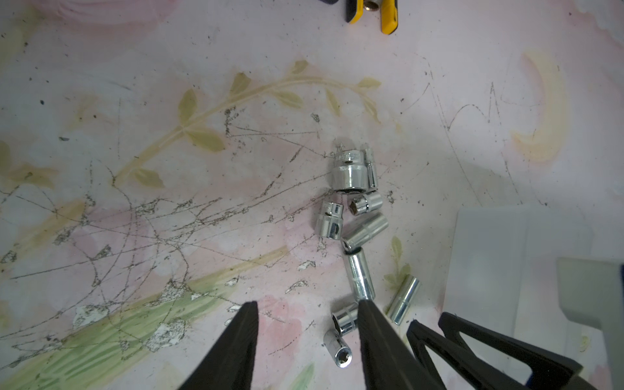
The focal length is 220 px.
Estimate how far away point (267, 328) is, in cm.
19.1
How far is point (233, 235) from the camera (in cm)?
18.3
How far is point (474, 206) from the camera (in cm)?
27.4
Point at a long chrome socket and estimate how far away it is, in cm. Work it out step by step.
Pixel: (375, 224)
Edges: (343, 246), (386, 218)
Size in the image = √((386 - 343)² + (246 - 218)²) = 51 px
Physical size ≈ 5.1 cm
Distance from the camera = focal length · physical size / size in the image = 220 · 5.1 / 51 = 22.0 cm
